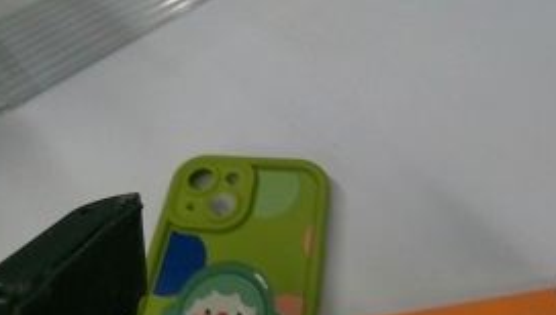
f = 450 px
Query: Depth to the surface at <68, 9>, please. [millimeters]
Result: 337 millimeters.
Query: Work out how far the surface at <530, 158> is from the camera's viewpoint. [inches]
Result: 8.3 inches.
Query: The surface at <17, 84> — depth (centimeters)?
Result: 29.3 centimeters.
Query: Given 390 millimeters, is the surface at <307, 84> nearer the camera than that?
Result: Yes.
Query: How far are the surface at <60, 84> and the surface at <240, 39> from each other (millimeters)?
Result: 116 millimeters.
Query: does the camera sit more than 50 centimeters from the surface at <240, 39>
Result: No.
